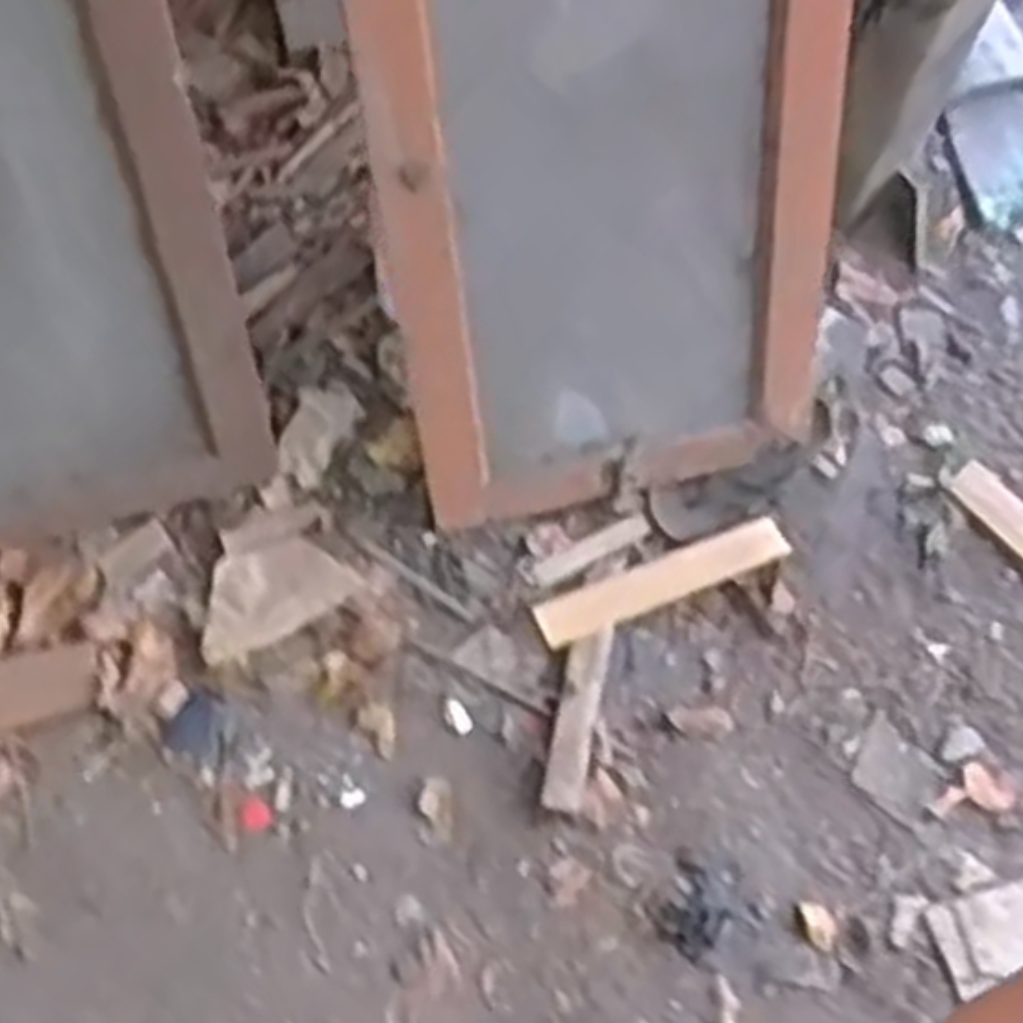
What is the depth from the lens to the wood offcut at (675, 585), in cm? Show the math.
Opposite edges: (537, 629), (780, 530)
Actual size across the line of sight ~ 30.2 cm
Apparent size = sqrt((780 - 537)**2 + (629 - 530)**2) = 262 px
Focal length ~ 1440 px
Depth = focal length * actual size / apparent size = 1440 * 30.2 / 262 = 166.0 cm
